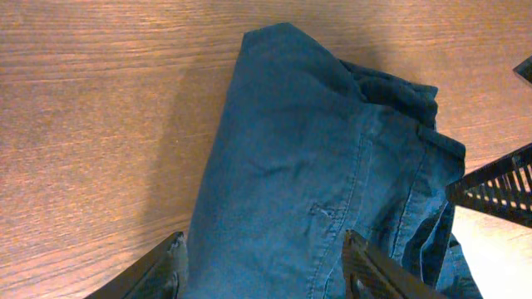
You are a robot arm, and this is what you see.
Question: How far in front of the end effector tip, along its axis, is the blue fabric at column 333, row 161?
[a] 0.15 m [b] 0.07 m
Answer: a

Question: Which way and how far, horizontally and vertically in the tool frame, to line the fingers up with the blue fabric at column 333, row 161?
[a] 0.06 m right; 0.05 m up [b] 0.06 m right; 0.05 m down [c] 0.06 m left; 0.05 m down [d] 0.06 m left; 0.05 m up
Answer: b

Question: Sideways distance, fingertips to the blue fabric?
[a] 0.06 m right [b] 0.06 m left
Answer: a

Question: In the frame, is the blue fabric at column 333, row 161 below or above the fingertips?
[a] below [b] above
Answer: b

